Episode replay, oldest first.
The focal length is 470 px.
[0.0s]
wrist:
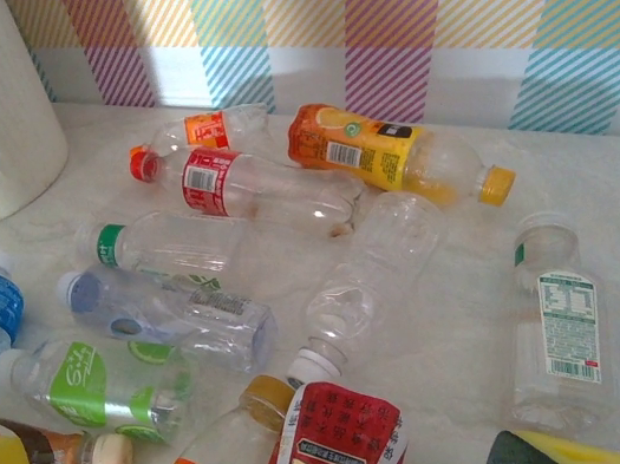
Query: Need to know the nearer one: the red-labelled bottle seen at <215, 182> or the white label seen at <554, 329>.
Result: white label
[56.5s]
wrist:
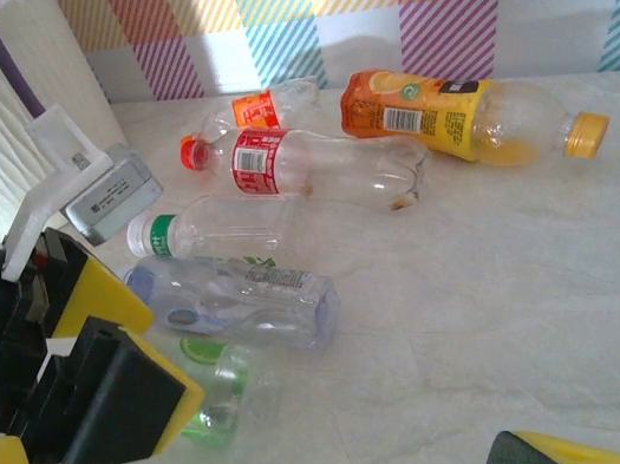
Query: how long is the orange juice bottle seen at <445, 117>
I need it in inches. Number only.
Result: 7.9
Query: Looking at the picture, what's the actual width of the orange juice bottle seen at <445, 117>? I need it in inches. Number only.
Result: 2.4
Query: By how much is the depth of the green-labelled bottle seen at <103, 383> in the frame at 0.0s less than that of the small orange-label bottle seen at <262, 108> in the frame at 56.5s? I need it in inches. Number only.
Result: 6.4
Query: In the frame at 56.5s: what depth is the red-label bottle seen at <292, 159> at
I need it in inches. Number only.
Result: 15.5
